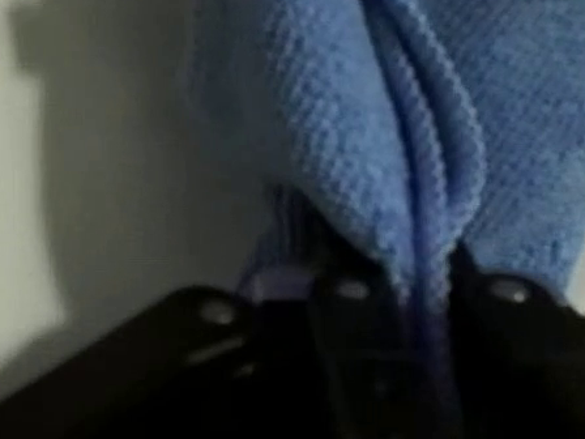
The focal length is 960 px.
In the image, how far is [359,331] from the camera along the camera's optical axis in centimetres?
11.8

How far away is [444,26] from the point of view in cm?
14.4

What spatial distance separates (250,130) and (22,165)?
58 millimetres

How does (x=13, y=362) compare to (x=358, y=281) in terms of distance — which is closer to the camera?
(x=358, y=281)

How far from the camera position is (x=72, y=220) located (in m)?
0.179

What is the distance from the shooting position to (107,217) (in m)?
0.181

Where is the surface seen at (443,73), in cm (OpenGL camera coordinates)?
(2.1, 2.1, -13.8)

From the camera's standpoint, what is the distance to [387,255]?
0.137 meters

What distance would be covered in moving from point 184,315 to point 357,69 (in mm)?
41

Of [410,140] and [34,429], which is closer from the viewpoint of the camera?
[34,429]

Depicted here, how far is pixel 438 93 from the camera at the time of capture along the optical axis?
0.454 ft

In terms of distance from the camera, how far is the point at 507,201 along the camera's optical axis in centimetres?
15.2

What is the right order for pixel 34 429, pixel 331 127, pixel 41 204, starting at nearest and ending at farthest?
pixel 34 429
pixel 331 127
pixel 41 204

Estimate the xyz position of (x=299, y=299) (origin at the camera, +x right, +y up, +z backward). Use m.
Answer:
(0.001, -0.011, -0.133)

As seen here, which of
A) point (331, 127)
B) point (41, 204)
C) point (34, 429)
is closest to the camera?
point (34, 429)

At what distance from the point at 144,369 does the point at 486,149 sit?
0.068 m

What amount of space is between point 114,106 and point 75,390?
8.6 cm

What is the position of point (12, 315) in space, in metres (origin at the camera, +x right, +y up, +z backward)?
(-0.053, -0.018, -0.179)

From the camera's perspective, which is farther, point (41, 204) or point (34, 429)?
point (41, 204)

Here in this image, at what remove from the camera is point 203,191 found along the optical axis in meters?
0.183

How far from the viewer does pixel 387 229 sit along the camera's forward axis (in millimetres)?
132
